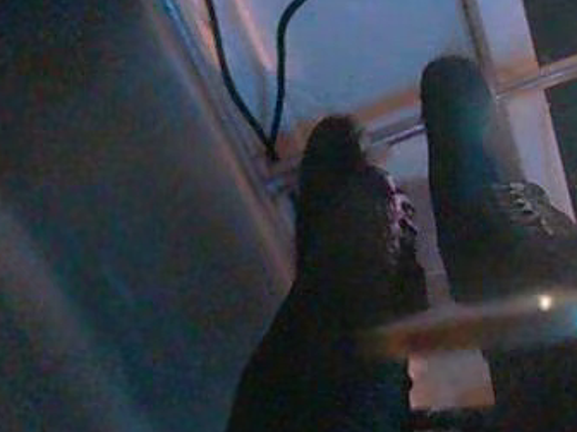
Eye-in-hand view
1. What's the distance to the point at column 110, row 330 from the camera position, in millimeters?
The depth is 507 mm.
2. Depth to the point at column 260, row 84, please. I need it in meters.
Around 0.516 m.
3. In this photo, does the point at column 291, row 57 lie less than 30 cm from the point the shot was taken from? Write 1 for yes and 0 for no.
0
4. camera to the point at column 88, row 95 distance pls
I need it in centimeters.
It's roughly 42.1 cm from the lens.
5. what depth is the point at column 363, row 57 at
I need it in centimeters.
Around 51.9 cm.
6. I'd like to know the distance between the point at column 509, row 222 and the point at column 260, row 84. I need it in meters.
approx 0.455 m
